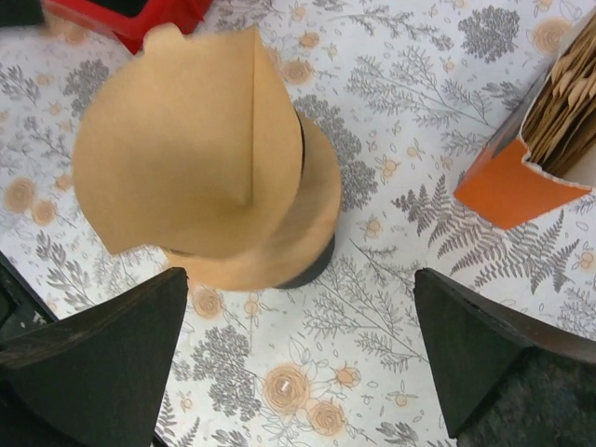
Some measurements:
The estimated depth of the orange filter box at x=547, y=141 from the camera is 27 centimetres.
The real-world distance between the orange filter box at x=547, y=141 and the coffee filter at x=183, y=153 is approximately 24 centimetres.
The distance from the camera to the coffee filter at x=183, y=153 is 20 centimetres.
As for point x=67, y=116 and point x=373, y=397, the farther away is point x=67, y=116.
